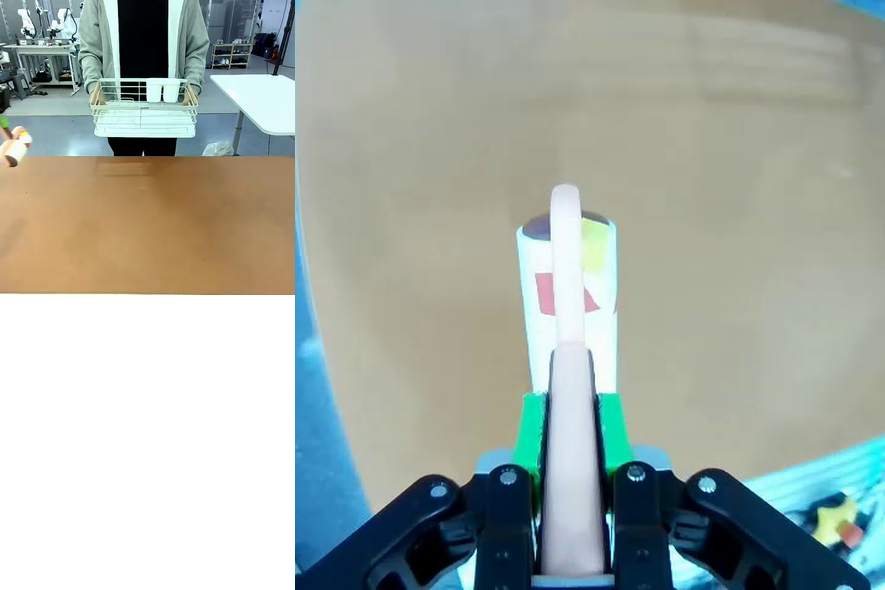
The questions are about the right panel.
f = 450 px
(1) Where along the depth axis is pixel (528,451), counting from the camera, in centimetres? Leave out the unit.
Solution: 11.5
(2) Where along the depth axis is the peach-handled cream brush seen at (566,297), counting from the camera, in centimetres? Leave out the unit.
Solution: 14.6
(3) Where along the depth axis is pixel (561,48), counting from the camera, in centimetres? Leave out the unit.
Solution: 36.6
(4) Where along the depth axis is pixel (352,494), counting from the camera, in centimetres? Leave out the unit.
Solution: 124.1
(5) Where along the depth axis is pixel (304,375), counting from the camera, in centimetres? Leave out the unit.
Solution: 112.9
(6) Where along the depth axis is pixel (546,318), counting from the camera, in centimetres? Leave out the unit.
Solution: 17.1
